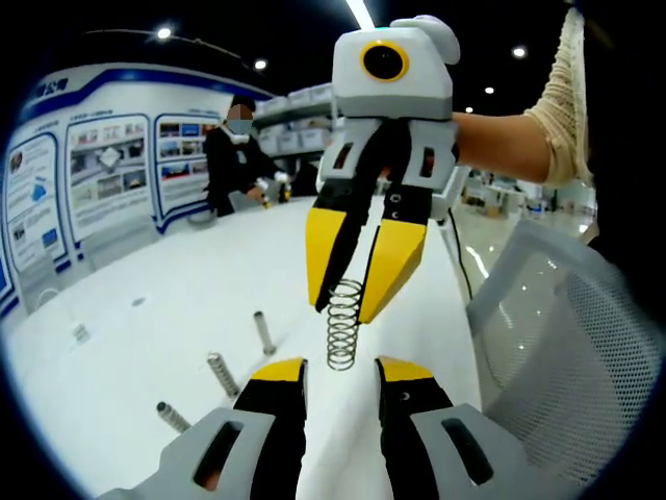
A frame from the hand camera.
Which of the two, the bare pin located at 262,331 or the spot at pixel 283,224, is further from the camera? The spot at pixel 283,224.
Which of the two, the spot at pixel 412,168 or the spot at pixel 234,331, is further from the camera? The spot at pixel 234,331, it's more distant.
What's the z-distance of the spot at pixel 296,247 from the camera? 59.7 centimetres or so.
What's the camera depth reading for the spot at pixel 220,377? Roughly 16.2 centimetres.
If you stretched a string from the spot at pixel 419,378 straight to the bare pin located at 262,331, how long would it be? approx 19.1 centimetres
